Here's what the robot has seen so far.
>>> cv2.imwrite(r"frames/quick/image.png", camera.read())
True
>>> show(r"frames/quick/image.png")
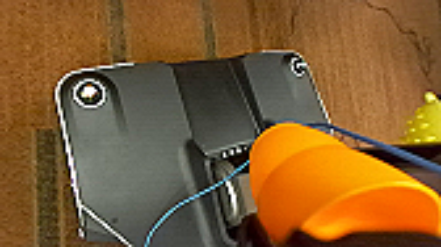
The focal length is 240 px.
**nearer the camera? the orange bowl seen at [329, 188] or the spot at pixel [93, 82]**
The nearer one is the orange bowl seen at [329, 188].

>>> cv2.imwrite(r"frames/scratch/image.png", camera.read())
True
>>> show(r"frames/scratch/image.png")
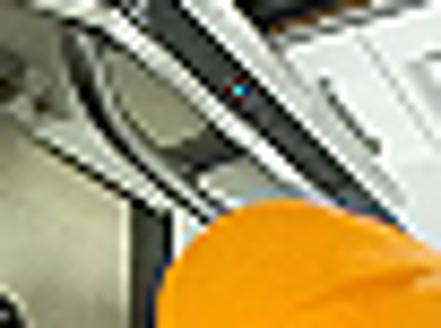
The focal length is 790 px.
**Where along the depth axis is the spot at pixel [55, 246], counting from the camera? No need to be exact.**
Somewhere near 149 centimeters.

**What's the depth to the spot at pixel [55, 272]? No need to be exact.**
Estimated at 148 centimeters.

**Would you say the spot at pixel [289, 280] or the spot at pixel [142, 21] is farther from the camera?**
Probably the spot at pixel [142, 21].

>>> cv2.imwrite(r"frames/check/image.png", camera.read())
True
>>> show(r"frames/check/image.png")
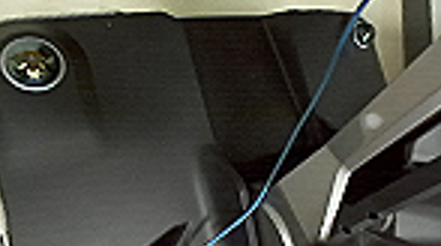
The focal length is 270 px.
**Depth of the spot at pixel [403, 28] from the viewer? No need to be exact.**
The spot at pixel [403, 28] sits about 113 centimeters away.

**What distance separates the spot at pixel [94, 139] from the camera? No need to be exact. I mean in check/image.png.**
Close to 30 centimeters.

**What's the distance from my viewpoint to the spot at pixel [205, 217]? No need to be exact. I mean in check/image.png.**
About 32 centimeters.

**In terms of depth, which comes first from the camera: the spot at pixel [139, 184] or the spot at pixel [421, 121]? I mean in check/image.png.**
Going with the spot at pixel [421, 121].

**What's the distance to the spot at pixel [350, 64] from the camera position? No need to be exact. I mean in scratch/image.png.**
The depth is 121 centimeters.

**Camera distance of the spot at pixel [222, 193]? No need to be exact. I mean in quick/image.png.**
That's 46 centimeters.

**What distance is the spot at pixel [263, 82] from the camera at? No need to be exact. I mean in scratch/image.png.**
It's about 63 centimeters away.

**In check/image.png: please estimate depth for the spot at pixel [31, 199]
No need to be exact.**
About 27 centimeters from the camera.

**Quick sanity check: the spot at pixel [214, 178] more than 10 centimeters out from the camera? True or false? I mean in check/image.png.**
true

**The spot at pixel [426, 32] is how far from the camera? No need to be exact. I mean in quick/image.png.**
I'd estimate 167 centimeters.

